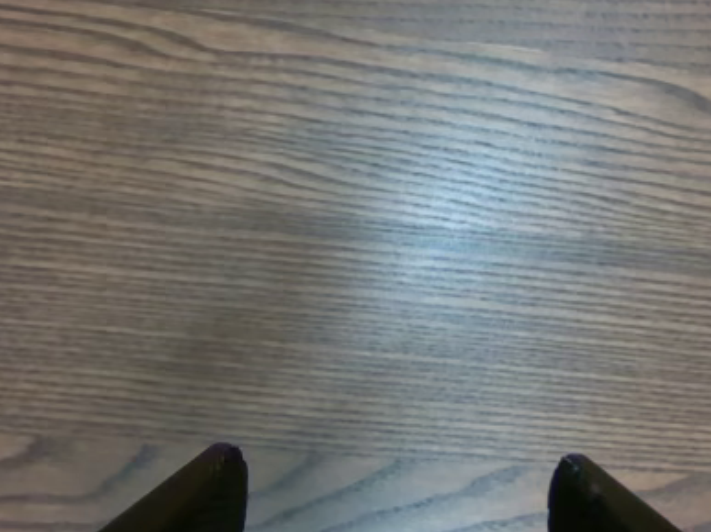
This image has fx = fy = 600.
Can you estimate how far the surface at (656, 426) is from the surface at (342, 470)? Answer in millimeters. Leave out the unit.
127
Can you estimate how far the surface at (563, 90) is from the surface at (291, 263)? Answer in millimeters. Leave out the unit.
126
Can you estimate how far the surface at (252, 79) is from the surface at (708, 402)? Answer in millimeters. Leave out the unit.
221
